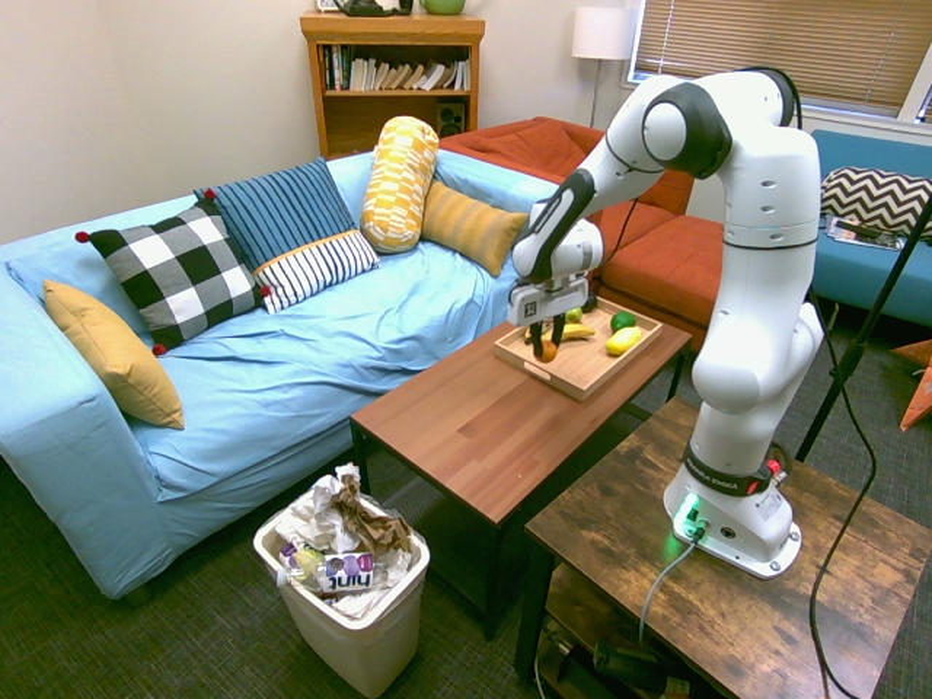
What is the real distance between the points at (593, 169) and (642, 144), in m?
0.091
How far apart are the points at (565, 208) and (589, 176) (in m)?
0.064
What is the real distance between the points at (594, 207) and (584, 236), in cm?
14.1
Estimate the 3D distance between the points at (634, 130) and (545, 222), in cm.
21.8
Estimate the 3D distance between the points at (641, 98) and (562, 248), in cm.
30.3
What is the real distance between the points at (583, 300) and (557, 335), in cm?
9.8
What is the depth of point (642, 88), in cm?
82.2
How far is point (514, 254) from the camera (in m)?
1.088
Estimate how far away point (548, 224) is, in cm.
100.0
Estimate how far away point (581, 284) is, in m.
1.273
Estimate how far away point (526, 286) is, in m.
1.210
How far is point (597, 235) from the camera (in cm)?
109.0
